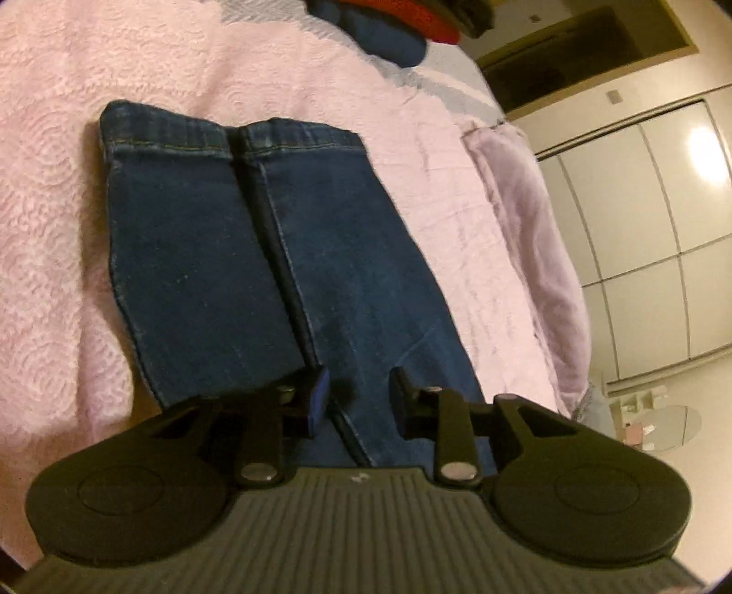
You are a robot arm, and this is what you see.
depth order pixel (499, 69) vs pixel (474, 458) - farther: Pixel (499, 69)
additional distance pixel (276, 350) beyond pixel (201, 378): 2.7 cm
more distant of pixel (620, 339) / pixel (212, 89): Pixel (620, 339)
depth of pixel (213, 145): 12.4 cm
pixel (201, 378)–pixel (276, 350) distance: 3.4 cm
